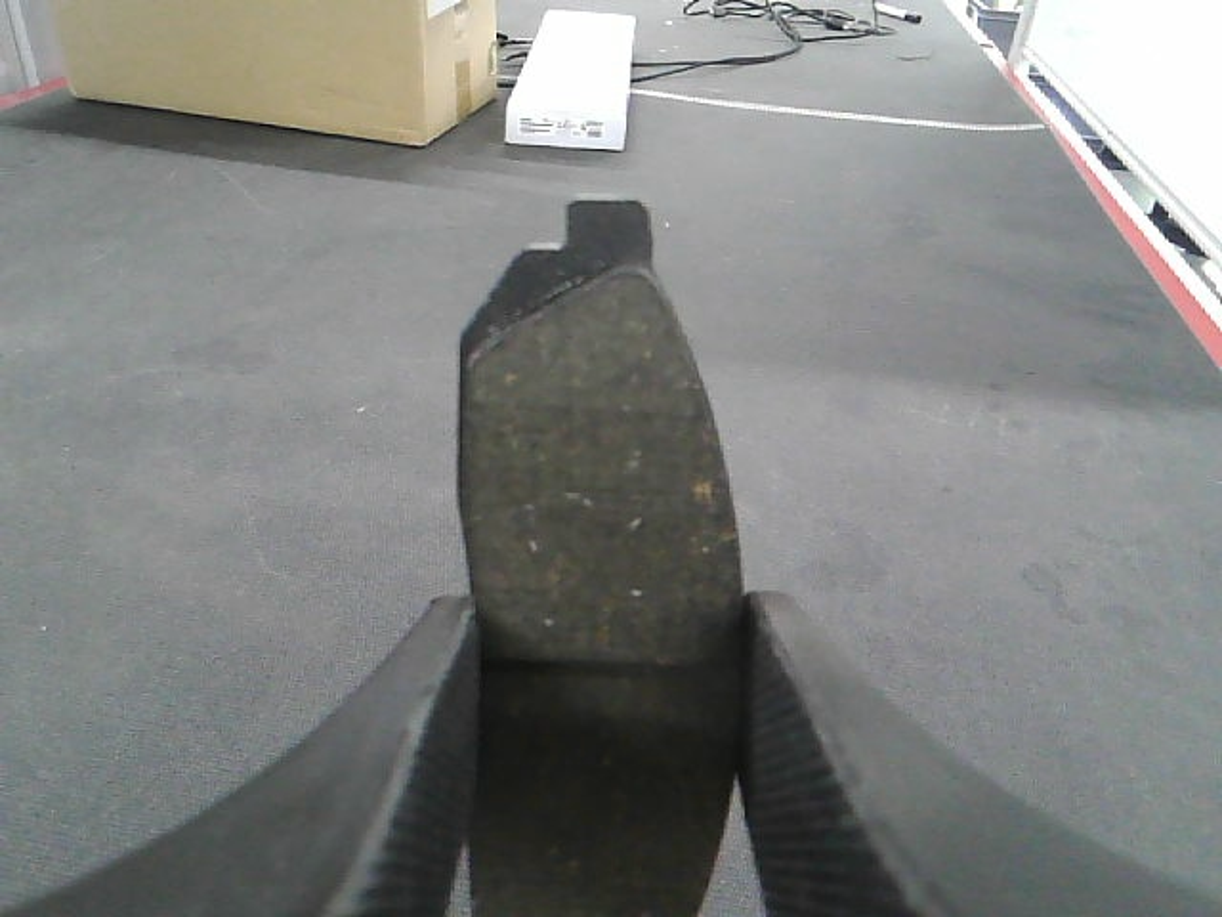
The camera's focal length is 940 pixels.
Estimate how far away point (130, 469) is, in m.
0.545
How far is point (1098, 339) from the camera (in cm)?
75.2
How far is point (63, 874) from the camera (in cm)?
34.5
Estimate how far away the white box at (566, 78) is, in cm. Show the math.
Physical span: about 13.4 cm
Endpoints: (521, 75), (629, 84)
Apparent span = sqrt((629 - 521)^2 + (84 - 75)^2) = 108 px
Distance from the camera = focal length * physical span / apparent span = 940 * 13.4 / 108 = 116.6 cm
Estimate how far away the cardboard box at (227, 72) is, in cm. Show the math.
Physical span: about 49.1 cm
Endpoints: (67, 72), (493, 72)
Apparent span = 493 - 67 = 426 px
Distance from the camera = focal length * physical span / apparent span = 940 * 49.1 / 426 = 108.3 cm
